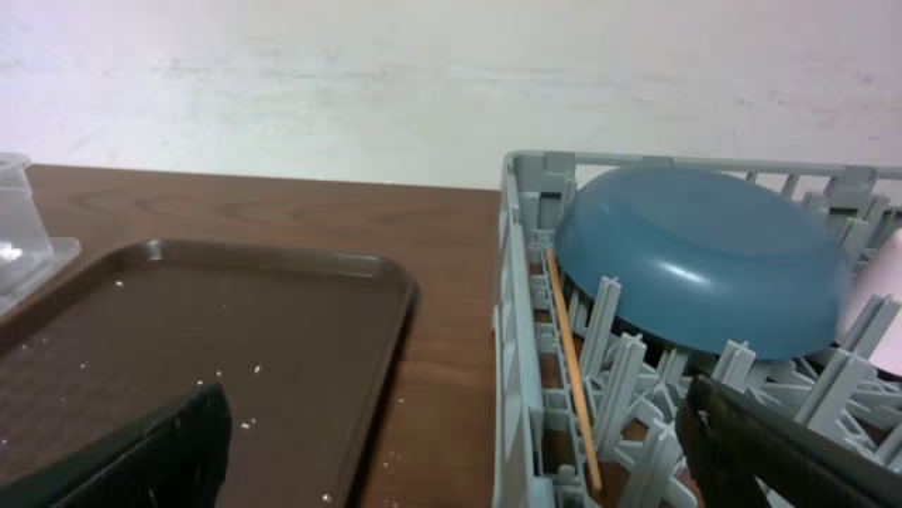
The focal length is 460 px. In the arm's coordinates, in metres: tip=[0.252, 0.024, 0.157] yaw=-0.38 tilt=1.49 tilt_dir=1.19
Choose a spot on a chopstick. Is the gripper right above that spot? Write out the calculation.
Chopstick: pixel (574, 361)
Spot straight below the gripper: below the picture
Error right in the picture ≈ 0.087 m
Error up in the picture ≈ 0.171 m
Picture right, in the arm's axes = (cos(yaw), sin(yaw)) = (cos(-0.38), sin(-0.38)) = (0.929, -0.371)
Picture up, in the arm's axes = (-sin(yaw), cos(yaw)) = (0.371, 0.929)
Move = error right × picture right + error up × picture up = 0.087 × (0.929, -0.371) + 0.171 × (0.371, 0.929) = (0.144, 0.127) m
New position = tip + move = (0.252, 0.024) + (0.144, 0.127) = (0.396, 0.151) m
Distance to move = √(0.144² + 0.127²) = 0.192 m
Lined up (within 0.02 m)? 0.192 ≥ 0.02, so no
